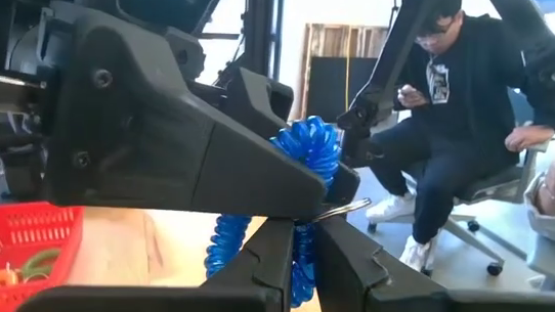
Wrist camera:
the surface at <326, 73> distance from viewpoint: 3465 mm
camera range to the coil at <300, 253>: 95 mm
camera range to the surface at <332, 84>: 3521 mm
